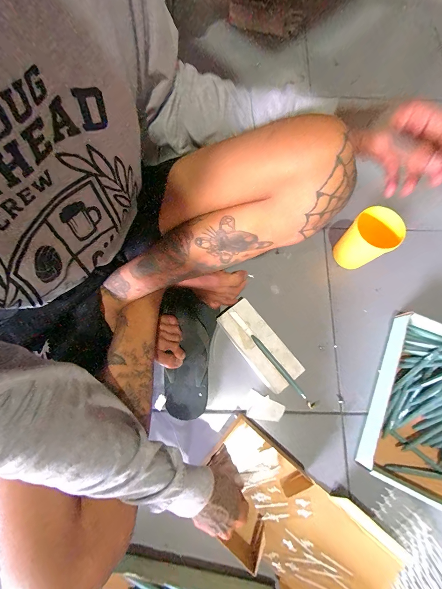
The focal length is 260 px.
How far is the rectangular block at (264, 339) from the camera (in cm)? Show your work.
Endpoints: (227, 309), (290, 384)
True span ≈ 19.7 cm
Apparent span = sqrt((290 - 227)^2 + (384 - 309)^2) = 98 px
Depth = focal length * true span / apparent span = 260 * 19.7 / 98 = 52.3 cm
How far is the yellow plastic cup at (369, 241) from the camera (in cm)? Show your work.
Endpoints: (332, 254), (402, 219)
True span ≈ 16.3 cm
Apparent span = sqrt((402 - 332)^2 + (254 - 219)^2) = 78 px
Depth = focal length * true span / apparent span = 260 * 16.3 / 78 = 54.3 cm
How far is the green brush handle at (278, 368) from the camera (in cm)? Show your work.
Endpoints: (252, 334), (308, 402)
True span ≈ 16.7 cm
Apparent span = sqrt((308 - 252)^2 + (402 - 334)^2) = 88 px
Depth = focal length * true span / apparent span = 260 * 16.7 / 88 = 49.3 cm
